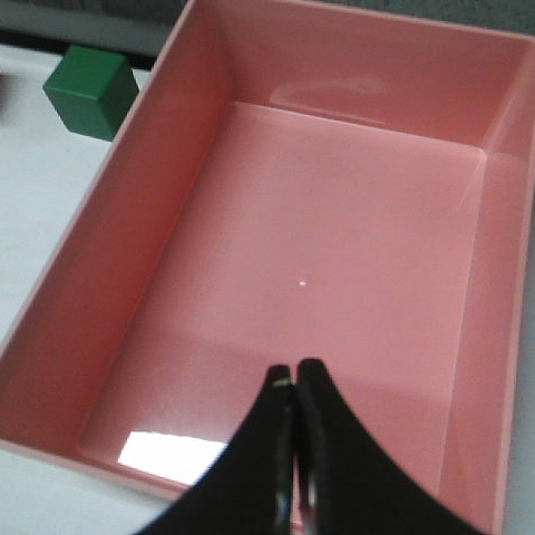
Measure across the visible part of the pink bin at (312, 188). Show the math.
True size ~ 23.9 cm
Opposite edges: (68, 230), (522, 280)
Size in the image = sqrt((522 - 68)**2 + (280 - 230)**2) = 457 px
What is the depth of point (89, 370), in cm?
33.8
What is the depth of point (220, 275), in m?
0.391
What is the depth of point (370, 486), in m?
0.070
